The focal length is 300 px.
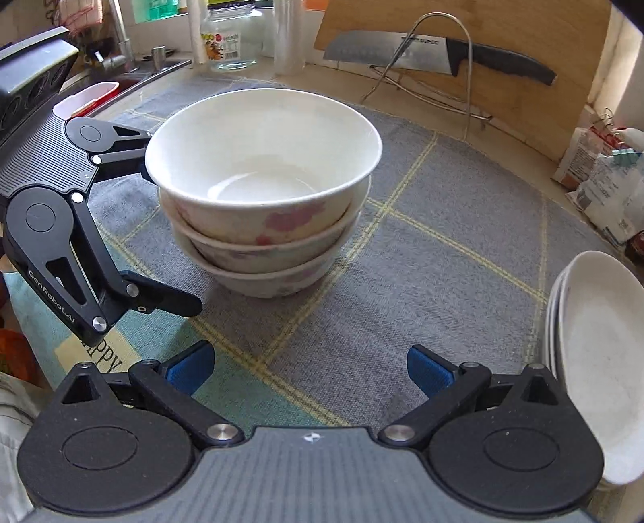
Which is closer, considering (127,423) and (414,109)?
(127,423)

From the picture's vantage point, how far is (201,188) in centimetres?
15.7

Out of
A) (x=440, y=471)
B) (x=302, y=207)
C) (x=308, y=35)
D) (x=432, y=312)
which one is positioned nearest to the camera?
(x=440, y=471)

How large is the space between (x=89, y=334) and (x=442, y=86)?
0.388 meters

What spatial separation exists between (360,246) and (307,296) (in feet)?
0.178

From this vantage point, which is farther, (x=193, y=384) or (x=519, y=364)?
(x=519, y=364)

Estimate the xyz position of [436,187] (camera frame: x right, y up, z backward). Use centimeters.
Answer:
(11.4, 8.0, -24.8)

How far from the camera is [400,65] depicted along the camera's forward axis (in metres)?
0.284

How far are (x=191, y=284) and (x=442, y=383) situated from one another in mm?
159

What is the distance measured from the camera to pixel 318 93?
0.346 metres

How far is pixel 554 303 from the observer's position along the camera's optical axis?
14.3cm

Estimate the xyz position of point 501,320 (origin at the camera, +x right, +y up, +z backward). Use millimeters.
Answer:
(133, -31, -177)

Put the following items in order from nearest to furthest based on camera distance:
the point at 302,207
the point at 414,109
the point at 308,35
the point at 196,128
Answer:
the point at 302,207
the point at 196,128
the point at 414,109
the point at 308,35

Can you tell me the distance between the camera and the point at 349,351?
16.6cm

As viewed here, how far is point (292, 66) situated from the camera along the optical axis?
15.07 inches

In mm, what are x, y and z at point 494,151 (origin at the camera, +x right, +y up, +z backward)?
(227, 154, -297)

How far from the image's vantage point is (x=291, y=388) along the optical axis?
15.5cm

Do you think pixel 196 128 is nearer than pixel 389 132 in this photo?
Yes

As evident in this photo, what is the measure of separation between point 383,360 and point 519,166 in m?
0.309

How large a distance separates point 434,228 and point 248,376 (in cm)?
17.3

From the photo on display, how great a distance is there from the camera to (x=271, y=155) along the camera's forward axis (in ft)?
0.576

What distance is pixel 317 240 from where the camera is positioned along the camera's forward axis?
0.123 metres

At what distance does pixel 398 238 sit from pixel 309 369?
4.54 inches
